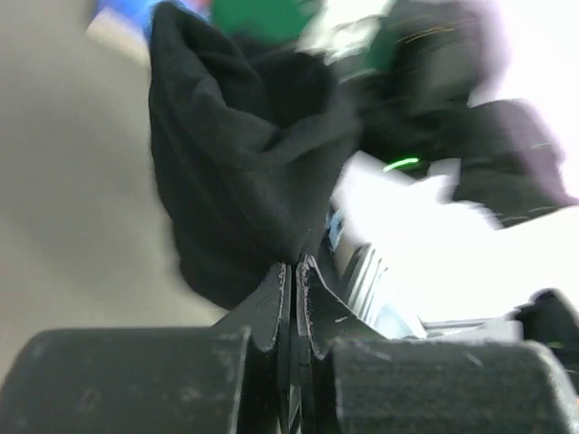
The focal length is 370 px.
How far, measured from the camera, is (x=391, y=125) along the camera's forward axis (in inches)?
10.35

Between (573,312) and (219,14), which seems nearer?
(573,312)

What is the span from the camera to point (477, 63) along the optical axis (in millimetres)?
219

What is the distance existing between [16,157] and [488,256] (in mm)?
789

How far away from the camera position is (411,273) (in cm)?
88.1

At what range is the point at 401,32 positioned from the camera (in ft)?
0.757

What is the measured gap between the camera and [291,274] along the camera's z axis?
0.121 metres

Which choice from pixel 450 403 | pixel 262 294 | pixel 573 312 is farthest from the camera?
pixel 573 312

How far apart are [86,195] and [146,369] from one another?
43.8cm

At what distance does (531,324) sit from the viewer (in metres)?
0.403

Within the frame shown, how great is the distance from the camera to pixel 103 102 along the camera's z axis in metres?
0.452

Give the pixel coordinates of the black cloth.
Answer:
[239, 157]

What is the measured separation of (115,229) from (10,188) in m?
0.108

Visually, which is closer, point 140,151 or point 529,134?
point 529,134

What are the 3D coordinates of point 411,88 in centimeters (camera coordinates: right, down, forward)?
(7.9, -8.3, 23.8)

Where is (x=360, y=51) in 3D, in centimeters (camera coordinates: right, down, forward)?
(5.4, -12.5, 28.1)

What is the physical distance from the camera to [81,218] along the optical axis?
1.325 feet

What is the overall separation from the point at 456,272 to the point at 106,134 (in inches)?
28.90
